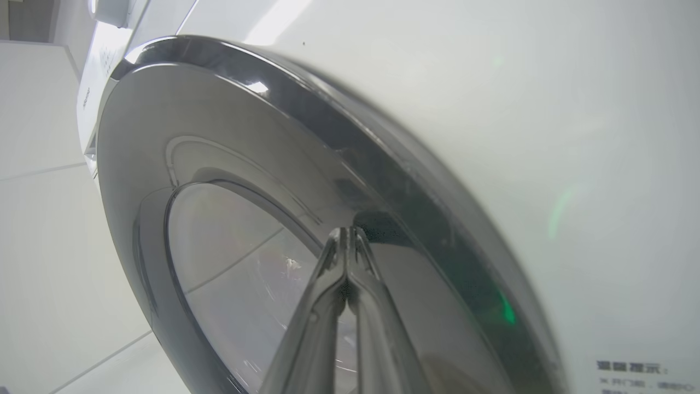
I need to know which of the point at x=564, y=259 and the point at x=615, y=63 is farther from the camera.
point at x=564, y=259
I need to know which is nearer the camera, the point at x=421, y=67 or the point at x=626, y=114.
point at x=626, y=114
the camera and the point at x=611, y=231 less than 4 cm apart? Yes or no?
no
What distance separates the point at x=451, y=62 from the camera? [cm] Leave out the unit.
10.4
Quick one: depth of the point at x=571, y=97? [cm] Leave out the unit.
8.8
